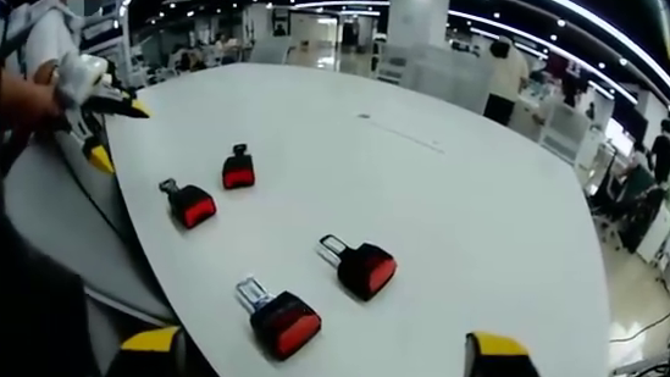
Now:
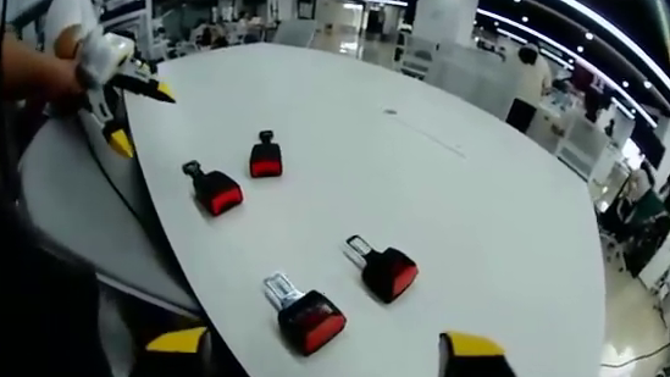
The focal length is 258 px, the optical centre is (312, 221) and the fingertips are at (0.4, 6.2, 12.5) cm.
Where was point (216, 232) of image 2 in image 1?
[190, 244]
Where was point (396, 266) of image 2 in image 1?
[370, 261]
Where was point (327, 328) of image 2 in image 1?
[301, 329]
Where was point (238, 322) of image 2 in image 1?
[212, 329]
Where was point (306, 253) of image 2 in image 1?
[279, 256]
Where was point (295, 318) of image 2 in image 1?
[268, 320]
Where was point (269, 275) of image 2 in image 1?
[241, 280]
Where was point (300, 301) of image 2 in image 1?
[272, 304]
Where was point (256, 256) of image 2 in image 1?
[230, 264]
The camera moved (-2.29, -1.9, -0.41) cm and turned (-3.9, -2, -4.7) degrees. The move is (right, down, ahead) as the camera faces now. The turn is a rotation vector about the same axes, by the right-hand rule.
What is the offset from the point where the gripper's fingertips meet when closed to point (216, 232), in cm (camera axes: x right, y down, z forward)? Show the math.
In image 1: (190, 244)
Lens distortion: too large to triangulate
Estimated depth ≈ 30.9 cm
Right of the camera ≈ -12.1 cm
Down from the camera ≈ 1.4 cm
Offset = (right, down, depth) − fingertips = (-12.1, 1.4, 30.9) − (0.4, 6.2, 12.5) = (-12.5, -4.8, 18.4) cm
Between the fingers? no
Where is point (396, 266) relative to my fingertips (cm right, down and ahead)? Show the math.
In image 1: (370, 261)
Lens distortion: too large to triangulate
Estimated depth ≈ 25.1 cm
Right of the camera ≈ 8.5 cm
Down from the camera ≈ 4.6 cm
Offset = (right, down, depth) − fingertips = (8.5, 4.6, 25.1) − (0.4, 6.2, 12.5) = (8.1, -1.6, 12.6) cm
Between the fingers? no
